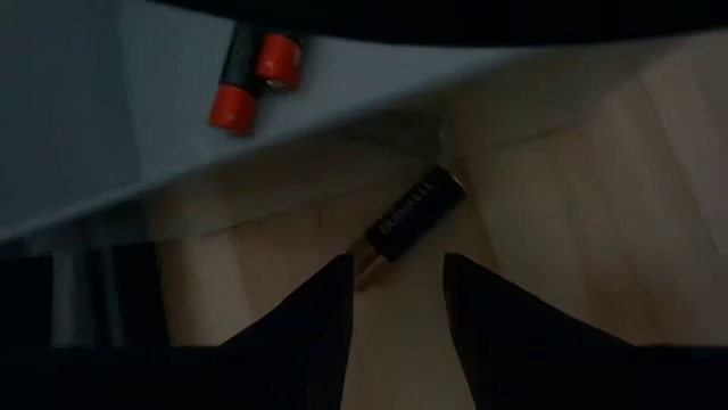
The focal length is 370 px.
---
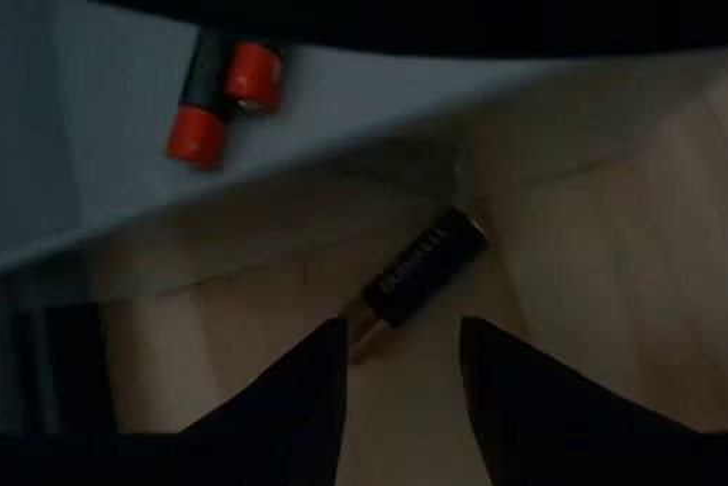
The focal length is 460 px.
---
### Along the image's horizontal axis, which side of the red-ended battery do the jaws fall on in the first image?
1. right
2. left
1

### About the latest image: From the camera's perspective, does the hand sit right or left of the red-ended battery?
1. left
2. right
2

